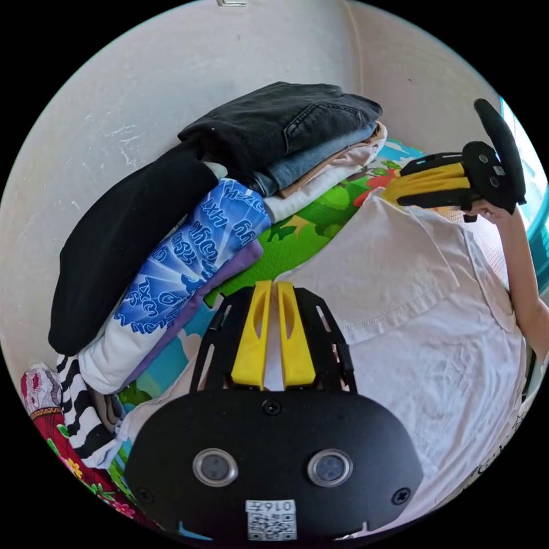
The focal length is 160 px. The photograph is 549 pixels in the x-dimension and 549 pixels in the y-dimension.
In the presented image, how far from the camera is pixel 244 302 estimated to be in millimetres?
99

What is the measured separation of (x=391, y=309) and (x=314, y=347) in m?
0.154

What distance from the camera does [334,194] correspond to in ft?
0.921

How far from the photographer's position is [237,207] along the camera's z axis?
6.15 inches

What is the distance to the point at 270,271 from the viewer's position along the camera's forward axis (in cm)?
23.2

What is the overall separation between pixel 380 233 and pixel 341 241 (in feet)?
0.209

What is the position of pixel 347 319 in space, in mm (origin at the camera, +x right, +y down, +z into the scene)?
(83, 46, 173)

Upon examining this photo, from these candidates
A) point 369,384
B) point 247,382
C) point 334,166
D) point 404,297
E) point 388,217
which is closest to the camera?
point 247,382

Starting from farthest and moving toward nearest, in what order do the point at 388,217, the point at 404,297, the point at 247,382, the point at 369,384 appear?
the point at 388,217, the point at 404,297, the point at 369,384, the point at 247,382

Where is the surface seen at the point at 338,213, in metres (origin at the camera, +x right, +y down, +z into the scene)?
(0.110, -0.116, 0.256)

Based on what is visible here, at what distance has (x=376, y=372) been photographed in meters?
0.142

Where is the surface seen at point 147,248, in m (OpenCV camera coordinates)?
(-0.133, -0.033, 0.134)

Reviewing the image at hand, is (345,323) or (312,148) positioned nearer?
(345,323)

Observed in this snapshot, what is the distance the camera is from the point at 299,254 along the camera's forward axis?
0.770ft

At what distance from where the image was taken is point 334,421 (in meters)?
0.040

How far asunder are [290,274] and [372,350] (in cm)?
13.5

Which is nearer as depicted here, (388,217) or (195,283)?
(195,283)

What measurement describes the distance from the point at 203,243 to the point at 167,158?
0.133m

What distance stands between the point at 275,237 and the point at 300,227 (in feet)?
0.147

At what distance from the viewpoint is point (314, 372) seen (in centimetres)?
6.2

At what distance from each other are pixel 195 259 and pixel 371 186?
356mm

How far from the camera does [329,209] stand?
0.265m

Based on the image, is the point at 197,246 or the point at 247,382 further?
the point at 197,246
